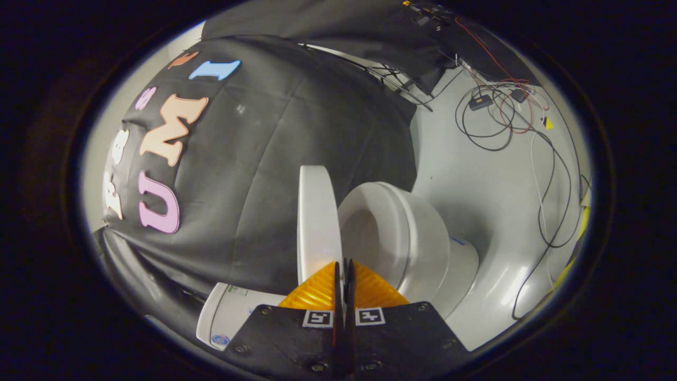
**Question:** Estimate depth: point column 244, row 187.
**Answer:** 648 millimetres.

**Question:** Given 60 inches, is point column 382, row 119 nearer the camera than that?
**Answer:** yes

